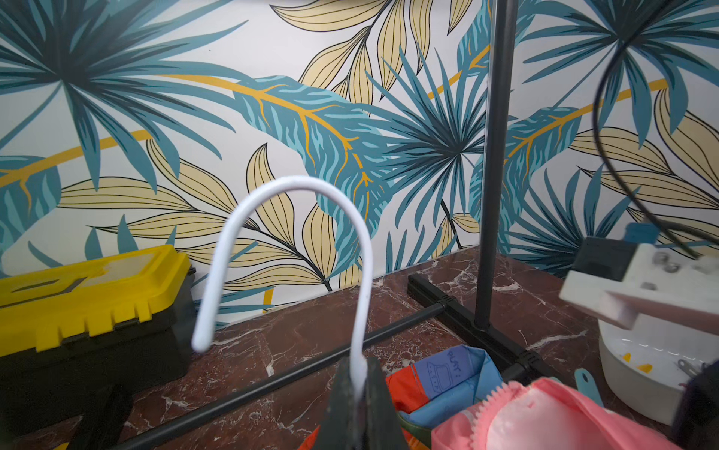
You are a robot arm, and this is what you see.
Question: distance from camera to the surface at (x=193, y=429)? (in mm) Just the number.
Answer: 327

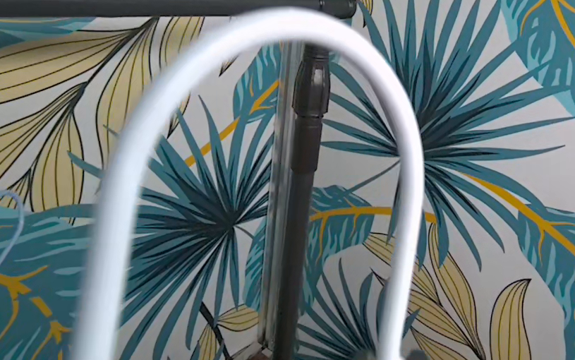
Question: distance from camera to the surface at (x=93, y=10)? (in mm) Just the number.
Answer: 257

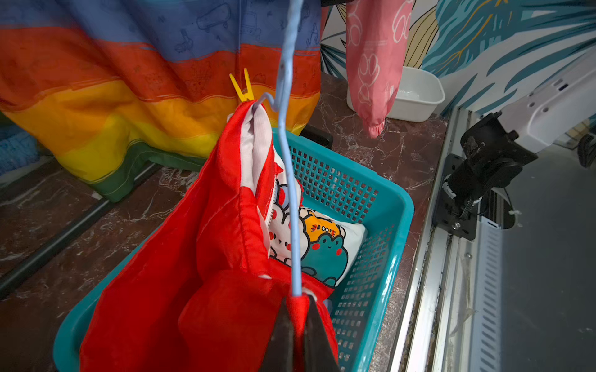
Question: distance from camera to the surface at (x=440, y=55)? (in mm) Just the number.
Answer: 559

